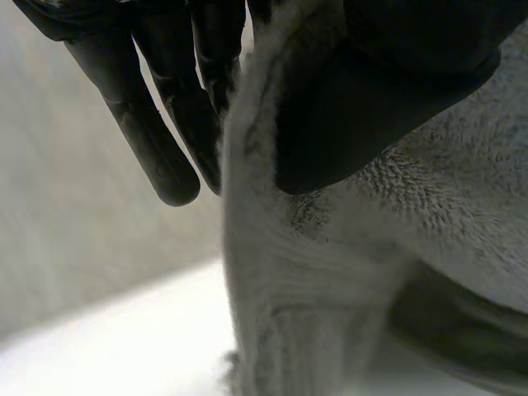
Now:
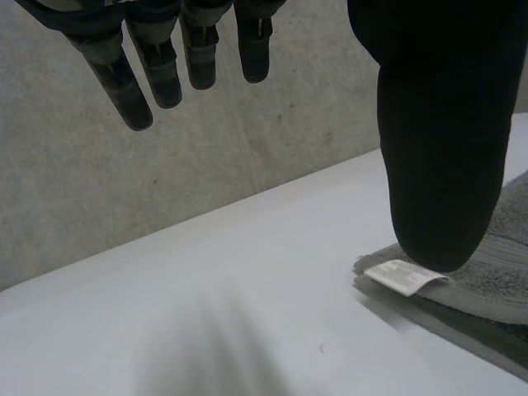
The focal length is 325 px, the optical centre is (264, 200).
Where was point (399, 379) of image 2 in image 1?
out of view
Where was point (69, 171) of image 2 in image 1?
[73, 220]
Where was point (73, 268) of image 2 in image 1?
[74, 322]
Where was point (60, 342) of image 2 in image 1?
out of view
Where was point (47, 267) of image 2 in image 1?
[48, 318]
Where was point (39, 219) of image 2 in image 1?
[41, 270]
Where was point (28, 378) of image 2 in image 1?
out of view
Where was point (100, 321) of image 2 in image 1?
out of view
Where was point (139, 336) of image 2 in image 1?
out of view
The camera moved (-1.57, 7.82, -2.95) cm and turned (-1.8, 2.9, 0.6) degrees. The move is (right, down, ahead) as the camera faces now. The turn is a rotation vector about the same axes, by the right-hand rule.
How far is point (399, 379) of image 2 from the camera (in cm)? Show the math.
In image 1: out of view, so can't triangulate
Depth ≈ 18.8 cm
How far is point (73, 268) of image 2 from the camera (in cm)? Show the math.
In image 1: (74, 322)
Lens distortion: small
Without the rotation = (74, 322) rotated by (1.8, -2.9, -0.6) degrees = (55, 316)
Disparity in y = 316 - 268 = 48 px
Pixels from centre = 316 - 200 = 116 px
Depth = (focal length × move down - pixels from centre × move ahead) / disparity = (325 × 7.82 - 116 × (-2.95)) / 48 = (2541.5 - (-342.2)) / 48 = 2883.7 / 48 = 60.1 cm
